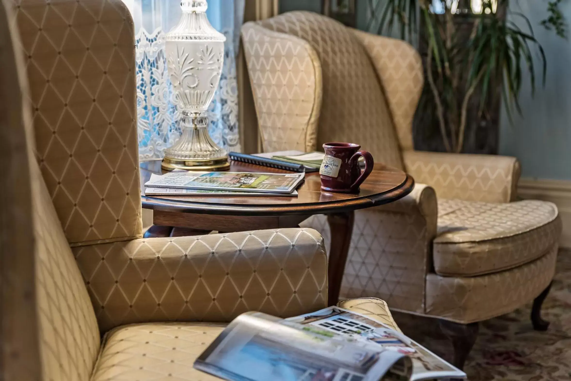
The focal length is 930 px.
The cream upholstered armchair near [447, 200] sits 2.8 m from the camera.
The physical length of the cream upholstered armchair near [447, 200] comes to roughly 1.1 m.
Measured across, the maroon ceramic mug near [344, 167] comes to 0.1 m.
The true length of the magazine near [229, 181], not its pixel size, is 0.3 m.
